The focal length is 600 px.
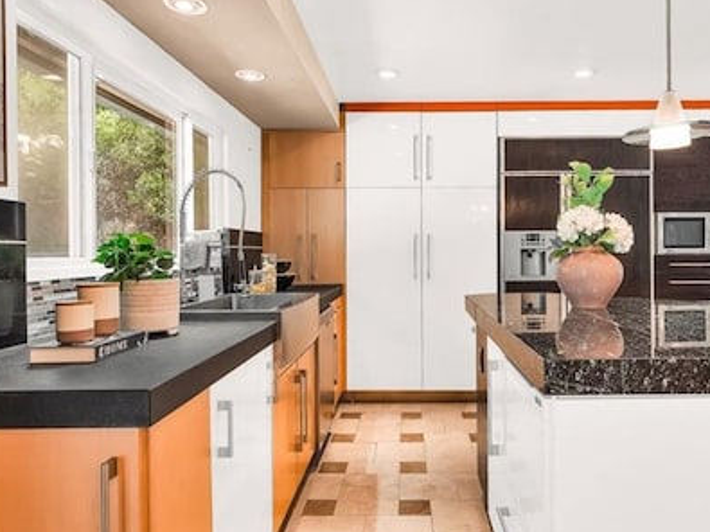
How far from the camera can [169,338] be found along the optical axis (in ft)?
6.02

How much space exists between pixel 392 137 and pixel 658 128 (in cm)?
258

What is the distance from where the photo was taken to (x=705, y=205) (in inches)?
176

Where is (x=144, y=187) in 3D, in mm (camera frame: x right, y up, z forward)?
(-982, 372, 2921)

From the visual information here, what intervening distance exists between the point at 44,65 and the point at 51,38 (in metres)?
0.10

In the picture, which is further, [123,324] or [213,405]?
[123,324]

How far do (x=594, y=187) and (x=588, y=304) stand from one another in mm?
436

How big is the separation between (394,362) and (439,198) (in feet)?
4.39

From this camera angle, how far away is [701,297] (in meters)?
4.52

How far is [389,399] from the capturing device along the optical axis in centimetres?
478

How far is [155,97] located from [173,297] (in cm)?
141

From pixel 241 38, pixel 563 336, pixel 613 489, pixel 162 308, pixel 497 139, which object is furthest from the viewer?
pixel 497 139

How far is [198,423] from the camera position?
1461 mm

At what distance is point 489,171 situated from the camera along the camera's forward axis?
465 centimetres

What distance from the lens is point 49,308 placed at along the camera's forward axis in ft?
6.62

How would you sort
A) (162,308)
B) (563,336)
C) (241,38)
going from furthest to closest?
(241,38) → (162,308) → (563,336)

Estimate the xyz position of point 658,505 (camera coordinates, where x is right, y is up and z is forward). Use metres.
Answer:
(0.65, -0.51, 1.24)

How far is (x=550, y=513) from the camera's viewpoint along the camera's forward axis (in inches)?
49.9

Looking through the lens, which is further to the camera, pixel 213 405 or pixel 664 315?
pixel 664 315

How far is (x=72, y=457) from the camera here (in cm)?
117

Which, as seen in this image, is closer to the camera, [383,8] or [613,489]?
[613,489]

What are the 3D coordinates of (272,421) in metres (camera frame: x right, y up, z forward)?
(-0.30, -0.57, 2.27)

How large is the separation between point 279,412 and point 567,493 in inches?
53.1
